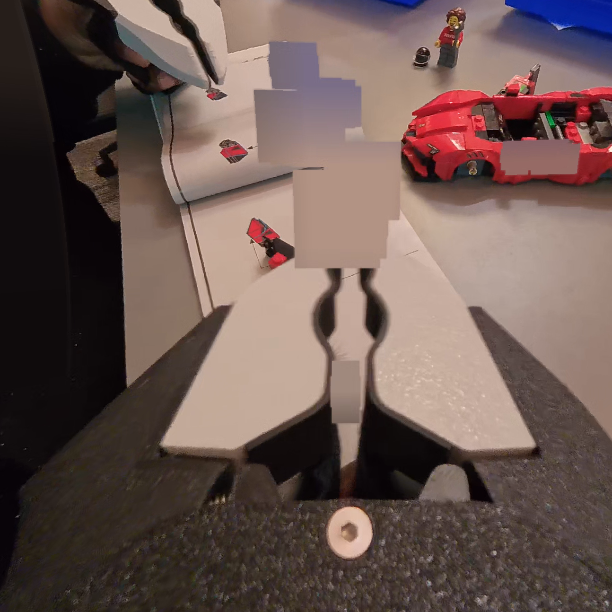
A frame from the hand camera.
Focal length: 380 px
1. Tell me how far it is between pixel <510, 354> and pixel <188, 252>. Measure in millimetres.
~196 mm
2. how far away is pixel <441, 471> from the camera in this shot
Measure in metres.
~0.061 m
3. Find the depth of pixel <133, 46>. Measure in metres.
~0.221 m
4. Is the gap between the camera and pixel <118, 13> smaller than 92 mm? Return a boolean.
False
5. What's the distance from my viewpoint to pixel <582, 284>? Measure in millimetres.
~184 mm
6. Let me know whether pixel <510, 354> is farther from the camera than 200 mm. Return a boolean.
False
